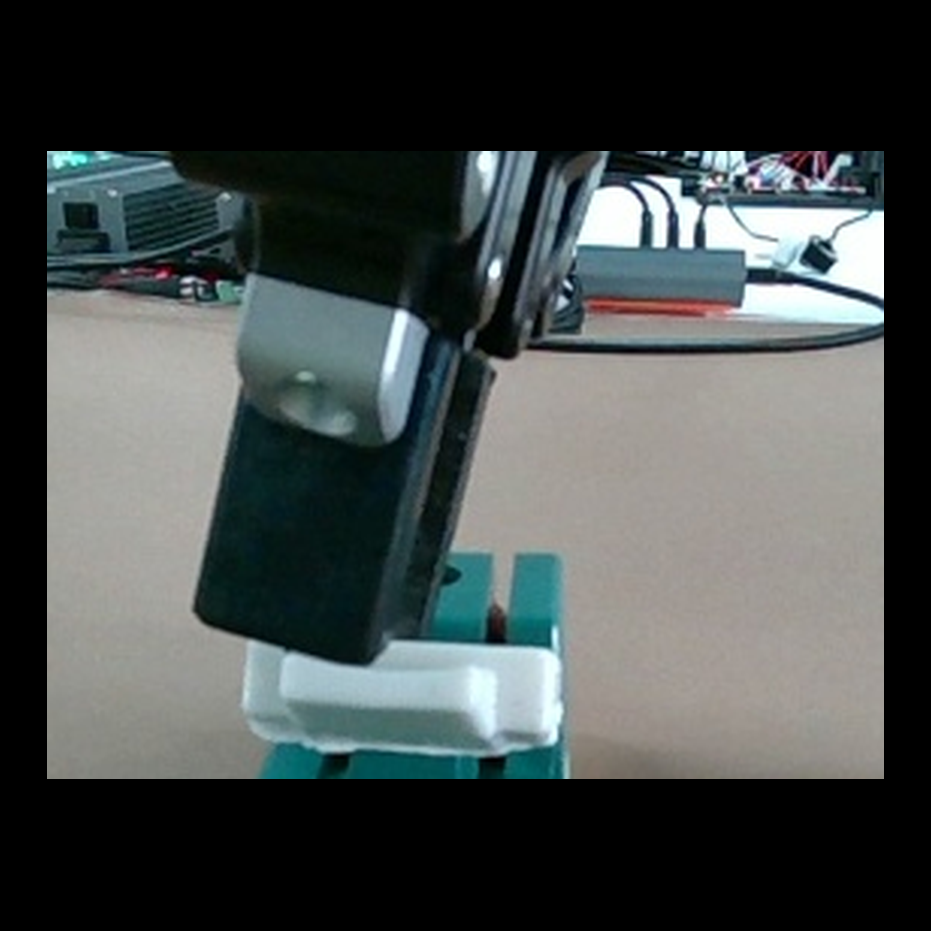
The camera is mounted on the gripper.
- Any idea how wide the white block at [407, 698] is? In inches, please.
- Approx. 0.5 inches
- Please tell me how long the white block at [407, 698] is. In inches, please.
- Approx. 1.6 inches
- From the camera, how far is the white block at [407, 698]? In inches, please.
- Approx. 5.6 inches
